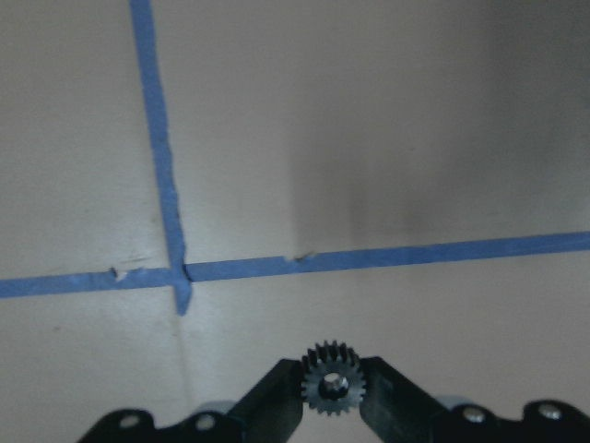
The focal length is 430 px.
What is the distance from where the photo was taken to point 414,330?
230mm

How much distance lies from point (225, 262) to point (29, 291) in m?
0.105

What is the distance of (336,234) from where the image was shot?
21.9 cm

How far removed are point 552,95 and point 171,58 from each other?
0.184 meters

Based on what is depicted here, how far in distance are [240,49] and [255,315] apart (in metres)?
0.134

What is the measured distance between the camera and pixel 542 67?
203 millimetres

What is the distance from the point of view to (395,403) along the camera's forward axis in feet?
0.386

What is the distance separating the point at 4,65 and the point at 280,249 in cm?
15.9

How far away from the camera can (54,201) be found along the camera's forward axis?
0.702 ft

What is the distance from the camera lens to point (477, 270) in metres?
0.223

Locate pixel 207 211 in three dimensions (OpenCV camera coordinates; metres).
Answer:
(-0.047, -0.003, 0.216)

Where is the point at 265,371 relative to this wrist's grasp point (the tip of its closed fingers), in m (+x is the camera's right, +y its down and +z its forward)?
(-0.030, 0.024, 0.074)

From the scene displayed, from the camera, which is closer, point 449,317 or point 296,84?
point 296,84

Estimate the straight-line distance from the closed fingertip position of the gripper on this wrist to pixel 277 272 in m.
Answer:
0.074

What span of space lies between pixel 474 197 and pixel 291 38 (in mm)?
119

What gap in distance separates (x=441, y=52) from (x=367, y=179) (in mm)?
69

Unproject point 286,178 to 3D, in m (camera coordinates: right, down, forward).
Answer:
(-0.007, -0.020, 0.213)

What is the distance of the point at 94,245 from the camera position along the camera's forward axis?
0.219m

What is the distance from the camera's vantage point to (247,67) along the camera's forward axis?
0.663 ft

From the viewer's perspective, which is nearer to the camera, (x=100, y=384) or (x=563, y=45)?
(x=563, y=45)

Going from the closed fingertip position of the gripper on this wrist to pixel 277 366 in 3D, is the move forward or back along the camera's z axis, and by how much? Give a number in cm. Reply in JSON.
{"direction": "back", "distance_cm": 1.9}

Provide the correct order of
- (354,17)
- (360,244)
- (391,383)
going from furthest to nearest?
1. (360,244)
2. (354,17)
3. (391,383)

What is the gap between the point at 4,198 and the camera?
0.213 m

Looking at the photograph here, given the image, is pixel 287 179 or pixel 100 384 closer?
pixel 287 179

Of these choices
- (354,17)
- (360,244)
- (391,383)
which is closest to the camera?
(391,383)

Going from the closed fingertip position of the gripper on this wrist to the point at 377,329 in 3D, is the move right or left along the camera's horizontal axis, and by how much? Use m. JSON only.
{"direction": "right", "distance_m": 0.031}

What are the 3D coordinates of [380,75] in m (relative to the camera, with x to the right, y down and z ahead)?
(0.038, -0.068, 0.203)
